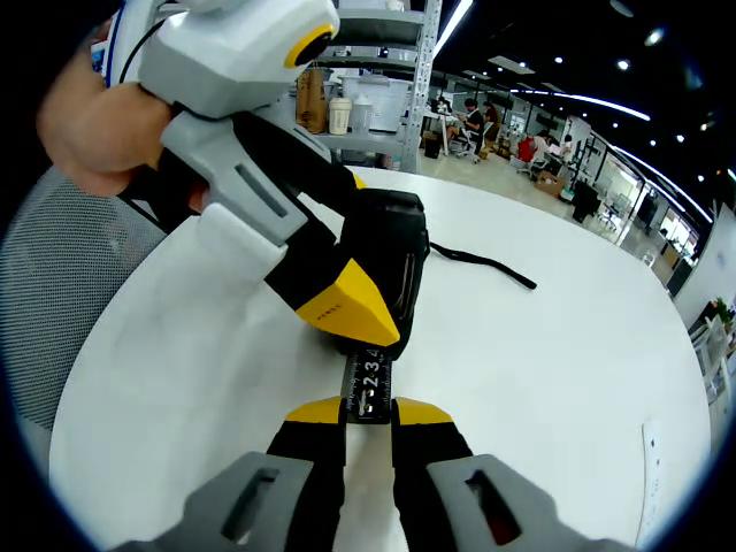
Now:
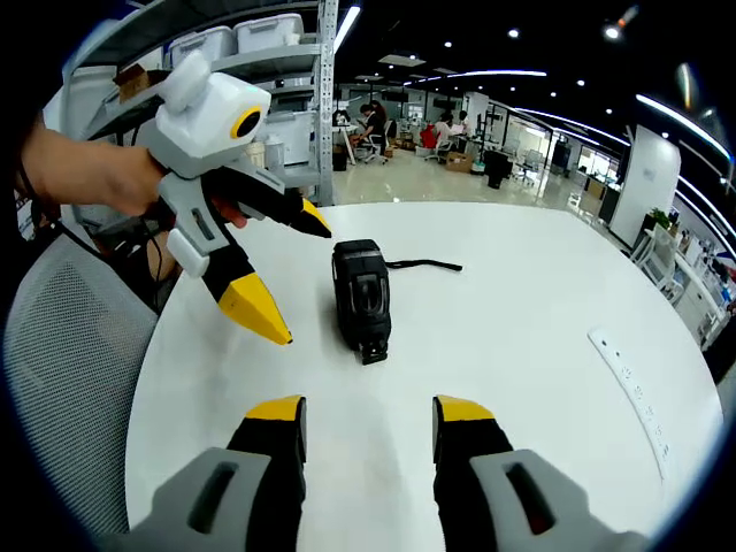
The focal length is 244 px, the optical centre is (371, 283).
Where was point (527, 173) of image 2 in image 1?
[612, 216]
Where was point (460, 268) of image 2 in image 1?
[533, 285]
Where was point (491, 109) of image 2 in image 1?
[591, 141]
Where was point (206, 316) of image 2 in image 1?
[204, 247]
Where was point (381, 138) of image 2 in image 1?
[478, 137]
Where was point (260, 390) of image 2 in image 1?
[206, 351]
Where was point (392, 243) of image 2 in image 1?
[457, 228]
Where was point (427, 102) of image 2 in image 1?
[530, 115]
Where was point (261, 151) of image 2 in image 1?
[347, 108]
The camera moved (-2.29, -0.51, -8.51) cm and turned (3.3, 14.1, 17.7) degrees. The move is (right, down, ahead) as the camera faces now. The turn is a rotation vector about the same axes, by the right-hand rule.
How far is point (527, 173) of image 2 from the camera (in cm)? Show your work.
Same point in image 1: (612, 216)
Lens distortion: too large to triangulate
Estimated depth ≈ 399.4 cm
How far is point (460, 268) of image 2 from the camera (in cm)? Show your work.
Same point in image 1: (533, 285)
Lens distortion: too large to triangulate
Estimated depth ≈ 33.0 cm
